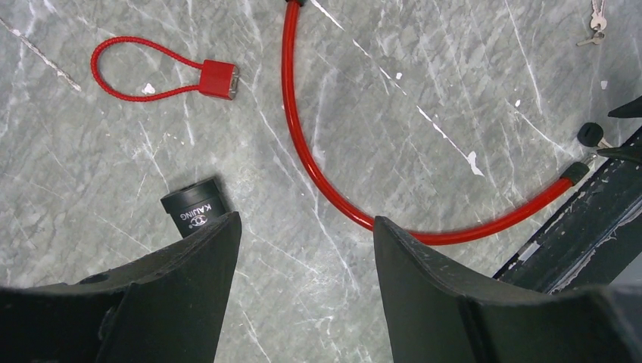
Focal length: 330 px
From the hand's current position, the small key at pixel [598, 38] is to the right.
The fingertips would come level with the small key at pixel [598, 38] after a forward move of 11 in.
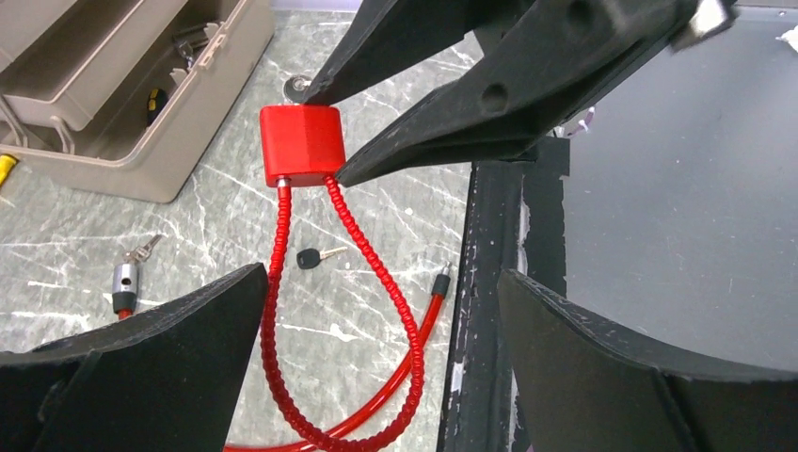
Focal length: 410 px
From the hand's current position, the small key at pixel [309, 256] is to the left.
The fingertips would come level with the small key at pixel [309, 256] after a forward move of 8 in.
